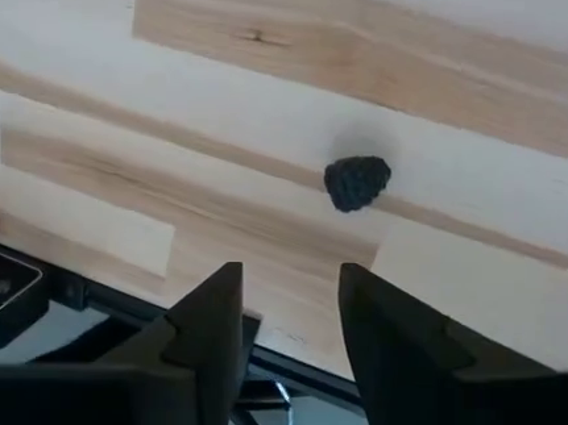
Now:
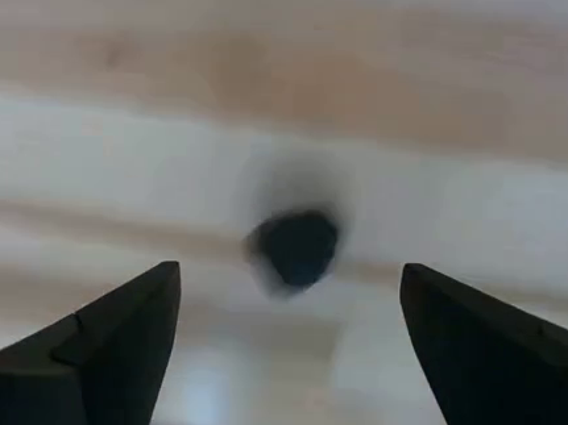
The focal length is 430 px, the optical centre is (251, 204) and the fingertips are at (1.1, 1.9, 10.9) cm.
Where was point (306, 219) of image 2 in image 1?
[364, 162]
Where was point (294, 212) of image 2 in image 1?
[356, 158]
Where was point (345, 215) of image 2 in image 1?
[392, 165]
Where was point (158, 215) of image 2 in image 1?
[264, 148]
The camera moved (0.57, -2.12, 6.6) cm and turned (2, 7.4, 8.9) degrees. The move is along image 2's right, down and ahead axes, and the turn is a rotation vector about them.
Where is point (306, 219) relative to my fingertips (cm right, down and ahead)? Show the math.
In image 1: (364, 162)
Lens distortion: small
Corrected for the turn = (364, 162) rotated by (-2, -7.4, -8.9) degrees = (300, 166)
Disparity in y = 166 - 219 = -53 px
Pixels from centre = 166 - 204 = -38 px
Depth = (focal length × move down - pixels from centre × move ahead) / disparity = (430 × (-2.12) - (-38) × 6.6) / (-53) = (-911.6 - (-250.8)) / (-53) = -660.8 / (-53) = 12.5 cm
Right of the camera = (x - centre x) × depth / focal length = (306 - 251) × 12.5 / 430 = 1.6 cm
Down from the camera = (y - centre y) × depth / focal length = (219 - 204) × 12.5 / 430 = 0.4 cm
From the fingertips = (right, down, depth) - fingertips = (1.6, 0.4, 12.5) - (1.1, 1.9, 10.9) = (0.5, -1.5, 1.6) cm
Is that point where the fingertips would close? no
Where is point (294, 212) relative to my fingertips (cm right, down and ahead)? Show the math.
In image 1: (356, 158)
Lens distortion: small
Corrected for the turn = (356, 158) rotated by (-2, -7.4, -8.9) degrees = (292, 163)
Disparity in y = 163 - 212 = -49 px
Pixels from centre = 163 - 204 = -41 px
Depth = (focal length × move down - pixels from centre × move ahead) / disparity = (430 × (-2.12) - (-41) × 6.6) / (-49) = (-911.6 - (-270.6)) / (-49) = -641 / (-49) = 13.1 cm
Right of the camera = (x - centre x) × depth / focal length = (294 - 251) × 13.1 / 430 = 1.3 cm
Down from the camera = (y - centre y) × depth / focal length = (212 - 204) × 13.1 / 430 = 0.2 cm
From the fingertips = (right, down, depth) - fingertips = (1.3, 0.2, 13.1) - (1.1, 1.9, 10.9) = (0.2, -1.7, 2.2) cm
Is that point where the fingertips would close? no
